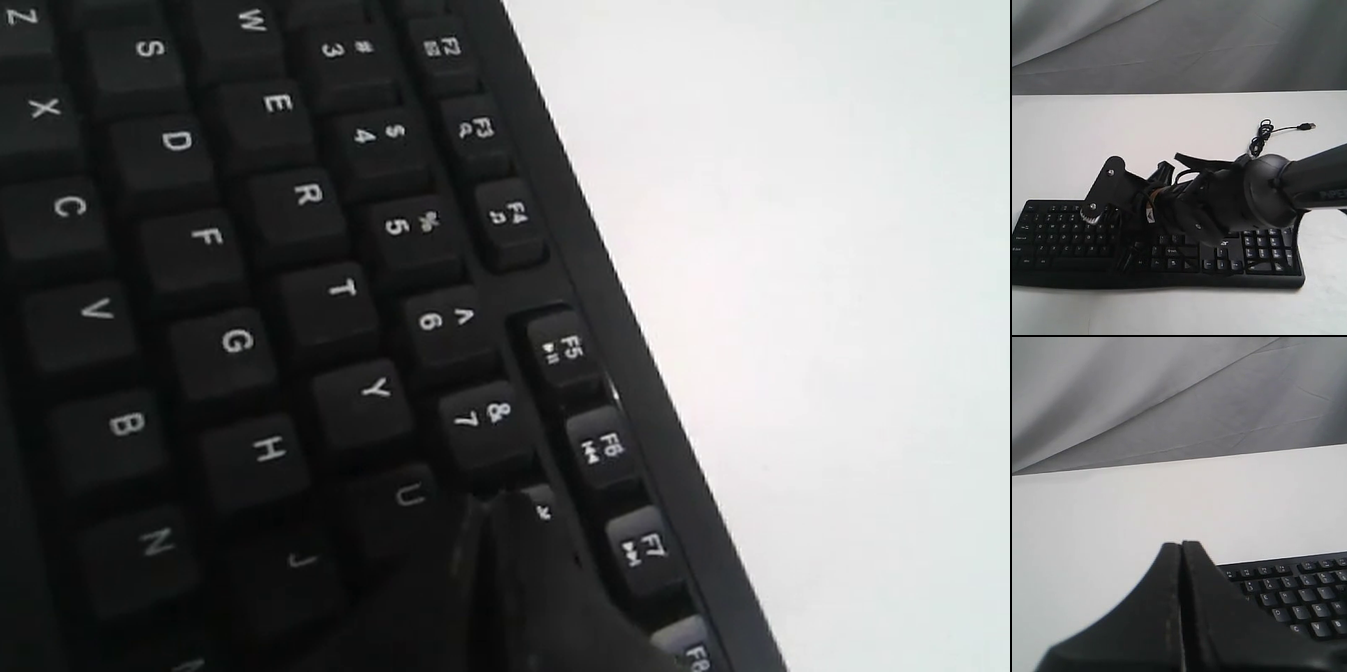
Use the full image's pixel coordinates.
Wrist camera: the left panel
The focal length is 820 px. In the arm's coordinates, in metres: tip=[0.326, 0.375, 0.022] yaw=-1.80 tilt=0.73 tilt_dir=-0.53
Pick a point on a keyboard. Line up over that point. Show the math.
Keyboard: pixel (241, 249)
Spot straight below the gripper: (458, 601)
Offset right in the image: about -0.039 m
Offset up in the image: about 0.058 m
Image right, in the arm's axes = (cos(yaw), sin(yaw)) = (cos(-1.80), sin(-1.80)) = (-0.227, -0.974)
Image up, in the arm's axes = (-sin(yaw), cos(yaw)) = (0.974, -0.227)
Move = offset right * image right + offset up * image up = -0.039 * (-0.227, -0.974) + 0.058 * (0.974, -0.227) = (0.065, 0.025) m
New position = tip + move = (0.326, 0.375) + (0.065, 0.025) = (0.391, 0.400) m
Distance to move = sqrt(0.065^2 + 0.025^2) = 0.070 m
Lined up to begin with (within 0.02 m)? 0.070 >= 0.02, so no
